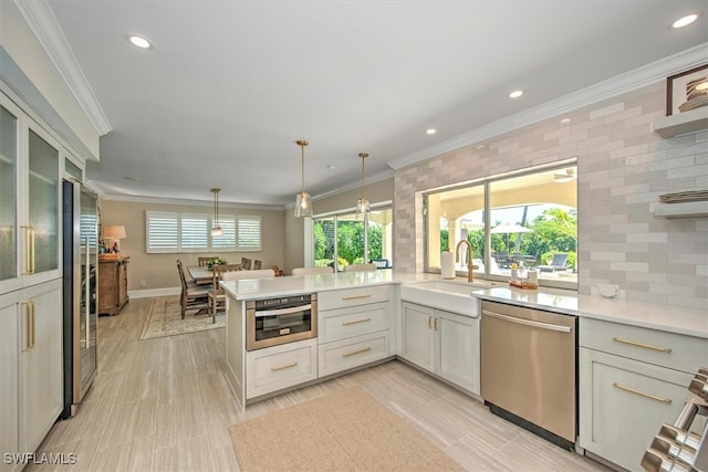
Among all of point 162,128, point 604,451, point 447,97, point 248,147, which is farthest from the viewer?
point 248,147

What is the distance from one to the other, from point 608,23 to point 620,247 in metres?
1.47

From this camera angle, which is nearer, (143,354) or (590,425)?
(590,425)

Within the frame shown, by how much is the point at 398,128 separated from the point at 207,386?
3169mm

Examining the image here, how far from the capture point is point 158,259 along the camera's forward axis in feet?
24.3

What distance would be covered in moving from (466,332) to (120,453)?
2587 mm

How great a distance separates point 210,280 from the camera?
511 cm

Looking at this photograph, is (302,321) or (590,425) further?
(302,321)

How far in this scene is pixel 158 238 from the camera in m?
7.40

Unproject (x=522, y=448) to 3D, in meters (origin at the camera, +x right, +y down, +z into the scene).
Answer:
(1.10, 1.39, 1.86)

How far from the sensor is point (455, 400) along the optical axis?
2.42 meters

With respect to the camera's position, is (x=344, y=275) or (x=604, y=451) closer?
(x=604, y=451)

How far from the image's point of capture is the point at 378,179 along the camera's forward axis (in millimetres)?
5031

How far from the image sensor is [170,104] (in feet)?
8.03

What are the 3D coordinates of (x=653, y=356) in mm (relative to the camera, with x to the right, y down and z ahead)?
(1583, 638, 1504)

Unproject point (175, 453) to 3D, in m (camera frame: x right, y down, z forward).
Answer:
(-1.14, 1.39, 1.81)

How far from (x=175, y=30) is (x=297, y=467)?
103 inches

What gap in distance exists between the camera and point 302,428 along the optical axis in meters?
2.04

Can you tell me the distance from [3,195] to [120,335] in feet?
11.5

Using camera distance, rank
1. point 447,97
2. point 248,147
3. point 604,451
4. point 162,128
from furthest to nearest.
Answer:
point 248,147 → point 162,128 → point 447,97 → point 604,451

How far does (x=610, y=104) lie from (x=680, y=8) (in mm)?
789

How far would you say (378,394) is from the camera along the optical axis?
2.52m

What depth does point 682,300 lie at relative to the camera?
1841 millimetres
